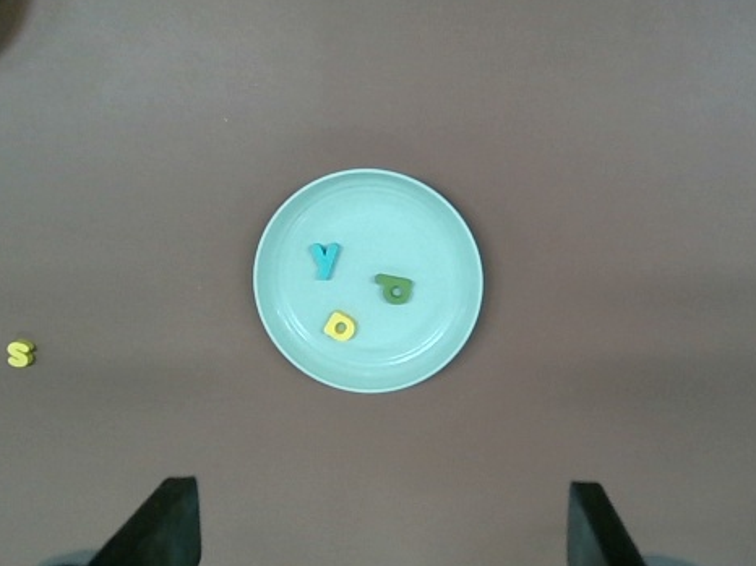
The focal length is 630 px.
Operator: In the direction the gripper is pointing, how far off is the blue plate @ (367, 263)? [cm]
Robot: Approx. 40.2 cm
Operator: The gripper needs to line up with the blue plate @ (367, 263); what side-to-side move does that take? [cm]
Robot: Left by 4.2 cm
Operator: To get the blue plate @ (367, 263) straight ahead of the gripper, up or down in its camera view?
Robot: Up
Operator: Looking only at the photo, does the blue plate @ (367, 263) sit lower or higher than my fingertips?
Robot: Higher
